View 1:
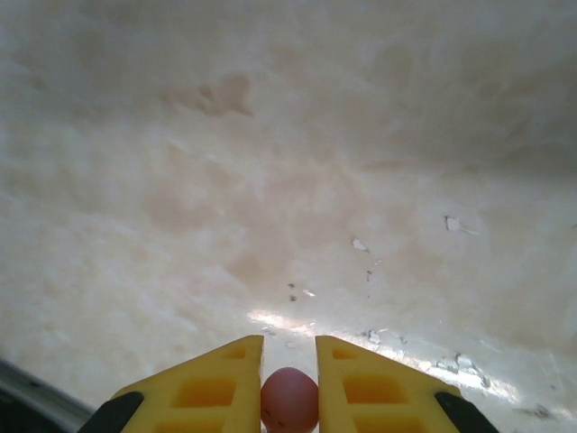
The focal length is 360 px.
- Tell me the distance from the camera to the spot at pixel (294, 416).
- approximately 8.2 centimeters
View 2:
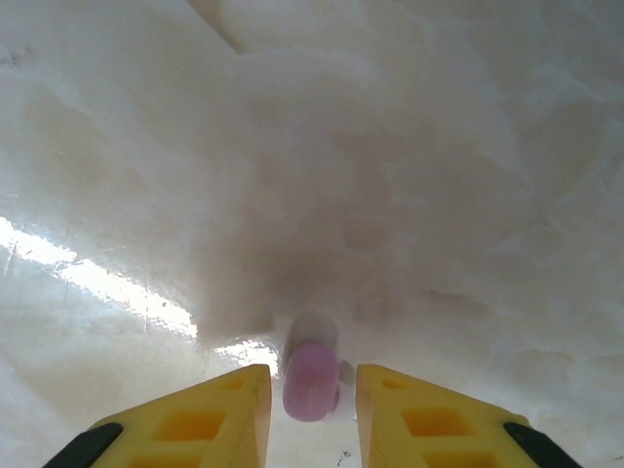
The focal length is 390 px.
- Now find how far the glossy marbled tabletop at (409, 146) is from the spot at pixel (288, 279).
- approximately 4.7 centimeters
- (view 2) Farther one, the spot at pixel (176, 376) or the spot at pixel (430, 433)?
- the spot at pixel (176, 376)
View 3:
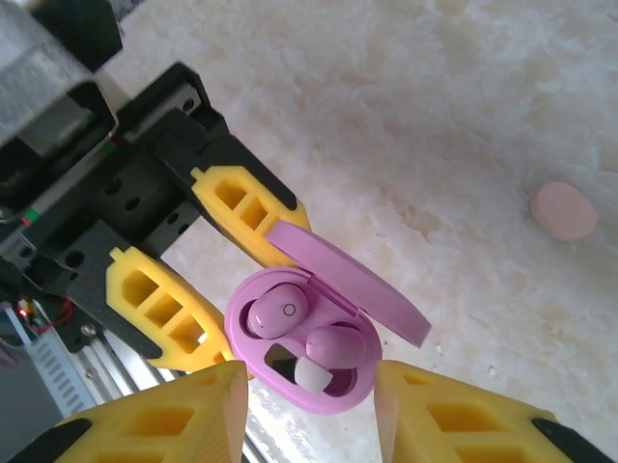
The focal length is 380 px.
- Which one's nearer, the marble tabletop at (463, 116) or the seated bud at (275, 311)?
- the seated bud
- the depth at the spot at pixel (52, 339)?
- approximately 45.0 centimeters
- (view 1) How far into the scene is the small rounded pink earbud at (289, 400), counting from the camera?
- approximately 8.2 centimeters
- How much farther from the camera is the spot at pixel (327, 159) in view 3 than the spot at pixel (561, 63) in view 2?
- 34.2 centimeters
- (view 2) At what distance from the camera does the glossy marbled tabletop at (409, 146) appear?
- approximately 9.9 centimeters
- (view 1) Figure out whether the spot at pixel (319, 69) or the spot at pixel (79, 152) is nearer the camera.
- the spot at pixel (319, 69)
